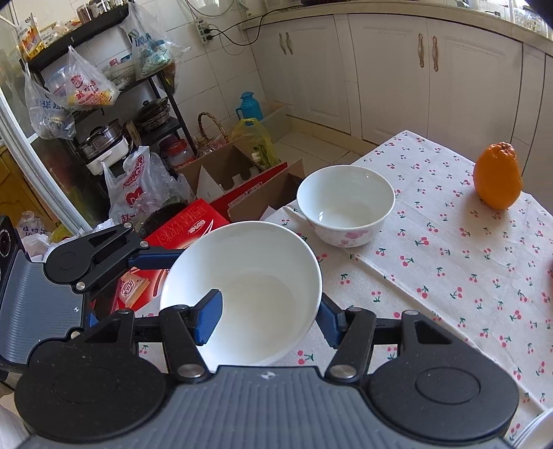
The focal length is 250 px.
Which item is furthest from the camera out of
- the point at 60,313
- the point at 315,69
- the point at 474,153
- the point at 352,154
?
the point at 352,154

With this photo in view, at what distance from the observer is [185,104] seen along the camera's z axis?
1.427 m

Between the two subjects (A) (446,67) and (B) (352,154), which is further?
(B) (352,154)

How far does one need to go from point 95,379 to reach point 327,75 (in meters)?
1.435

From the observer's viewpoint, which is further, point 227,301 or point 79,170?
point 79,170

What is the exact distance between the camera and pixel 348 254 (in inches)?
11.00

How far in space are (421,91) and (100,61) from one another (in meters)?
1.608

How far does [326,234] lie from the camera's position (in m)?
0.257

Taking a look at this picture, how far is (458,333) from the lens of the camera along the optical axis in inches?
7.20

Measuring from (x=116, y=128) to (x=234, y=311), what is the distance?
1267mm

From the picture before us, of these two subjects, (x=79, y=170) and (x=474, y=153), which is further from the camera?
(x=79, y=170)

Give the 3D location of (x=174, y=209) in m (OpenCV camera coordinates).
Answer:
(-0.363, -0.107, 0.951)

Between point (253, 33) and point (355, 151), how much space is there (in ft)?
3.319

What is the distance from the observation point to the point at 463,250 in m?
0.239

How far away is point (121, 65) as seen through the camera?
89.6cm

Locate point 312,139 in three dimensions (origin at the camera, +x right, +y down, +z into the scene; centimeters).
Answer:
(28.7, -62.3, 154.4)

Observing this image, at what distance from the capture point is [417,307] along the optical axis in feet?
0.714

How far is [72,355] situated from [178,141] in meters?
1.455

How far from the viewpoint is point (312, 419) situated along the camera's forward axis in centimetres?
4.1

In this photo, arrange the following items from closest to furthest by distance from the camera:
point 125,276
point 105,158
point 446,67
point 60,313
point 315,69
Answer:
point 60,313 → point 125,276 → point 446,67 → point 105,158 → point 315,69

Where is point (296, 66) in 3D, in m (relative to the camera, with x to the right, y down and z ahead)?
(0.163, -0.984, 1.250)

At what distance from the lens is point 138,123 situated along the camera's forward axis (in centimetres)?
118.9

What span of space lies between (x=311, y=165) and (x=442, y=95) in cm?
80.4
